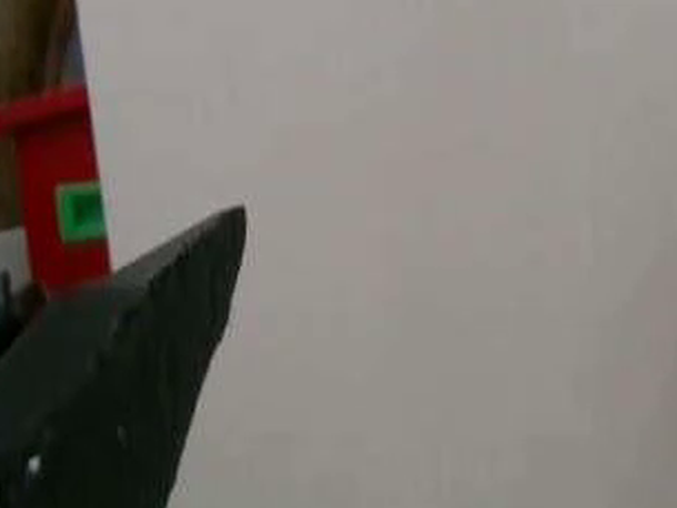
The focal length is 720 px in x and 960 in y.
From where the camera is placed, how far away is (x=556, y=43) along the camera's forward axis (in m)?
0.436

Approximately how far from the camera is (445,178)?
1.518ft

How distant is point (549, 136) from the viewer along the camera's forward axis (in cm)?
44.4

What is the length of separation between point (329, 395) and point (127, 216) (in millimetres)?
163

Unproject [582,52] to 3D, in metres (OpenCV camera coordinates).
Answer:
(0.154, -0.096, 0.433)

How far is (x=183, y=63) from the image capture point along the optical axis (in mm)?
495

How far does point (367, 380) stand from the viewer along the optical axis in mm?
492

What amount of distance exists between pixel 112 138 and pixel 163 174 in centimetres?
3.9

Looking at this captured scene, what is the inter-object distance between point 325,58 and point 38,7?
0.548 m

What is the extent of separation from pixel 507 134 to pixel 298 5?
148 mm

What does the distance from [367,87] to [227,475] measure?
0.737 ft

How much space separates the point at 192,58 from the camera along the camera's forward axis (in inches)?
19.40

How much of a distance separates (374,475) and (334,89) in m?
0.198

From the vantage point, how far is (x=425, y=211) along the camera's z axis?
1.538 ft

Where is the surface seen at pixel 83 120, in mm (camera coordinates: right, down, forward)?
(-224, -91, 695)

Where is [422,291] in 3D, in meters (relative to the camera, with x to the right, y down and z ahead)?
(0.058, 0.019, 0.476)

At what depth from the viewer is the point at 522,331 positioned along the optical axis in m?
0.463

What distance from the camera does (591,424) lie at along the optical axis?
1.507 ft
